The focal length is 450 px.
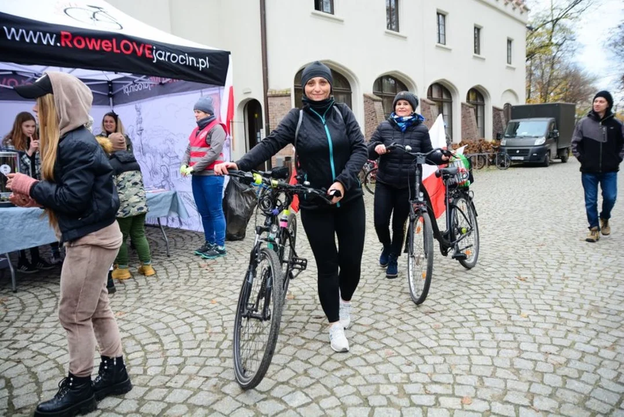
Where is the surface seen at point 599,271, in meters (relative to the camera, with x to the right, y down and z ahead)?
(3.07, 0.68, 4.82)

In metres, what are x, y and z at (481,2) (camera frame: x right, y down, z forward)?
(8.36, -10.21, 22.30)

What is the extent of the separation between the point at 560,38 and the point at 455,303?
3887cm

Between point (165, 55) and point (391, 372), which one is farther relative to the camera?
point (165, 55)

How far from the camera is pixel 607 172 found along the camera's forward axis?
6043mm

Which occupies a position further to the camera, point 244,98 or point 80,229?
point 244,98

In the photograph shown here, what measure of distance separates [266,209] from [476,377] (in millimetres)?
1733

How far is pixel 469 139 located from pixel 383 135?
18.7m

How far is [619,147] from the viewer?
598cm

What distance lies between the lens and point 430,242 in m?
3.89

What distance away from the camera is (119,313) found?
159 inches

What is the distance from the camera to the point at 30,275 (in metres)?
5.33

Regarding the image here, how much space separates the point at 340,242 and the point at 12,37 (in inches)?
143

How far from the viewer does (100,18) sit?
518cm

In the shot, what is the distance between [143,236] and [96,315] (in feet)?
8.48

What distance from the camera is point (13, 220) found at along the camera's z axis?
4.58 meters

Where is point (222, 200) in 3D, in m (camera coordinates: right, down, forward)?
(-1.30, -0.11, 6.56)

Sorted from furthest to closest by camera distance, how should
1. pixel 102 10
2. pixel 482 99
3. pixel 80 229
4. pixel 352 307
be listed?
pixel 482 99, pixel 102 10, pixel 352 307, pixel 80 229

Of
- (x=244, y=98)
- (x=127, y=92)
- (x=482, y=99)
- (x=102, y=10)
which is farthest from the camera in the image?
(x=482, y=99)

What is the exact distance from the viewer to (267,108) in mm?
13375

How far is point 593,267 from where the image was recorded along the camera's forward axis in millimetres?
4988

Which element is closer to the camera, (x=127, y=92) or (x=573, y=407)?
(x=573, y=407)

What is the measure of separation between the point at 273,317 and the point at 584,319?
8.68 ft
